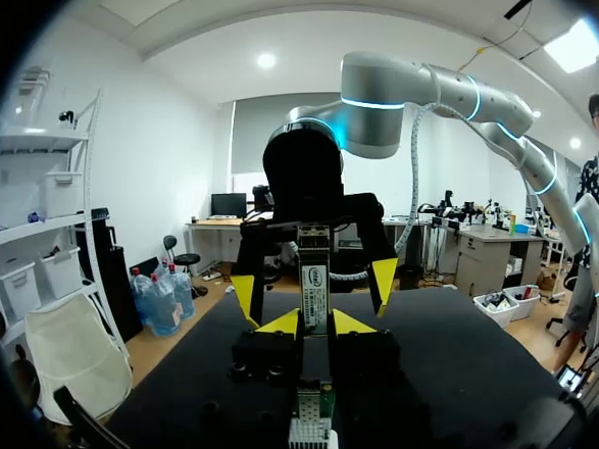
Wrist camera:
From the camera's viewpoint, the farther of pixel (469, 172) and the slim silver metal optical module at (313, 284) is pixel (469, 172).
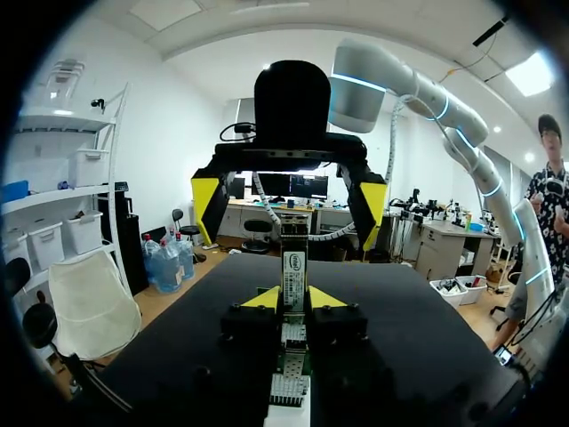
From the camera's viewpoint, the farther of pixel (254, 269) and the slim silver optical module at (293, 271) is pixel (254, 269).
